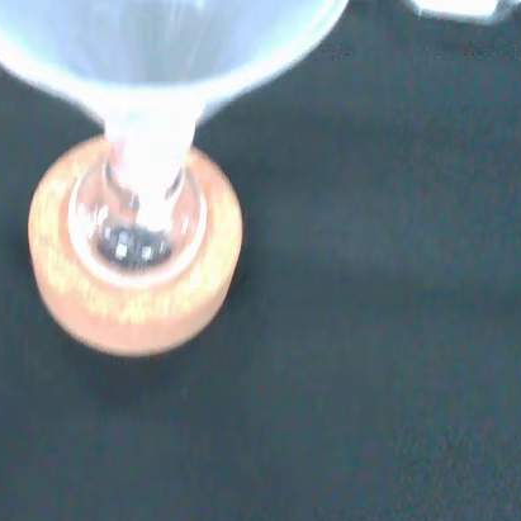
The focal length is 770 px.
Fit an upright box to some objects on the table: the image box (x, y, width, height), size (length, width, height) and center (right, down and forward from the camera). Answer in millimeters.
- round wooden base: [28, 137, 214, 220]; [75, 73, 33]; [-48, -3, 286] mm

